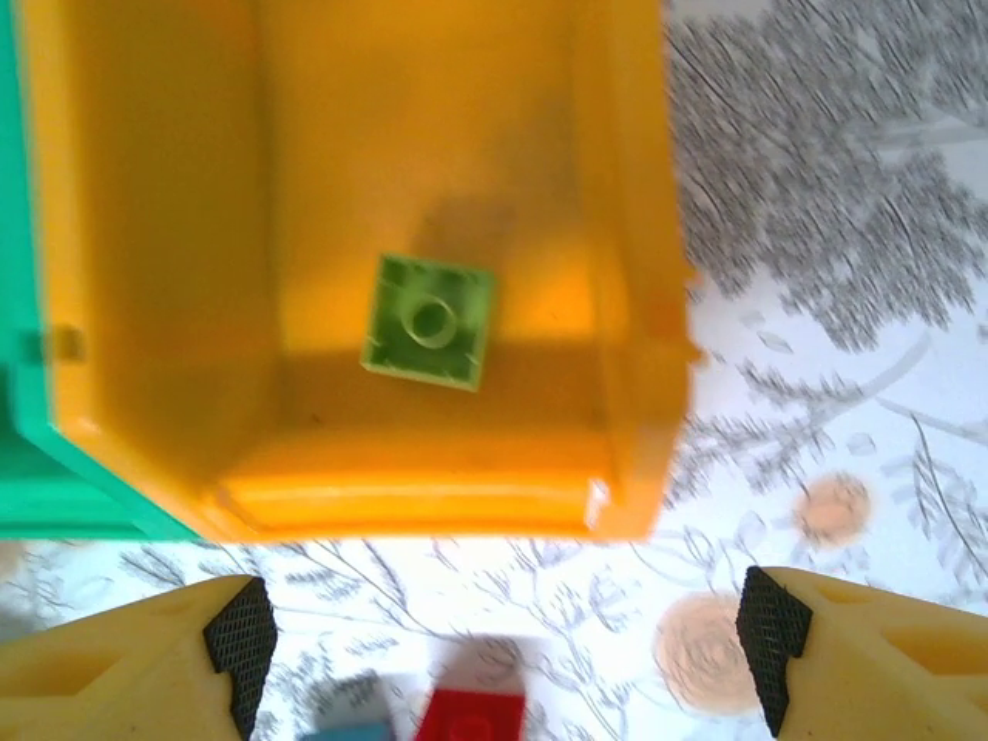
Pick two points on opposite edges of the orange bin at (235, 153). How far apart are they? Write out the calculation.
Actual size ≈ 12.0 cm
Endpoints: (43, 271), (686, 266)
Size in the image = sqrt((686 - 43)^2 + (271 - 266)^2) = 643 px
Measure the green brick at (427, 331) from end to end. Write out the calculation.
Actual size ≈ 3.2 cm
Endpoints: (418, 380), (441, 264)
Size in the image = sqrt((441 - 418)^2 + (380 - 264)^2) = 118 px
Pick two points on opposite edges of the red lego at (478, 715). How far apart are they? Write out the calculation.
Actual size ≈ 3.0 cm
Endpoints: (426, 715), (522, 715)
Size in the image = 522 - 426 = 96 px
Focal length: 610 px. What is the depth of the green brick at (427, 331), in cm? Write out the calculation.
Depth = focal length * actual size / size in the image = 610 * 3.2 / 118 = 16.5 cm
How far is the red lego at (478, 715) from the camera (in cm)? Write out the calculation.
Depth = focal length * actual size / size in the image = 610 * 3.0 / 96 = 19.1 cm
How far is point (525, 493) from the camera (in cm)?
14.6
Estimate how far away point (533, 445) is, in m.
0.151
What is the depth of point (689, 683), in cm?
18.6
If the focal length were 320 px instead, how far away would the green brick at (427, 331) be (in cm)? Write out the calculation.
Depth = focal length * actual size / size in the image = 320 * 3.2 / 118 = 8.7 cm
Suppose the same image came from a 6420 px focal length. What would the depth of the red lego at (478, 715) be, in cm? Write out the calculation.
Depth = focal length * actual size / size in the image = 6420 * 3.0 / 96 = 200.6 cm
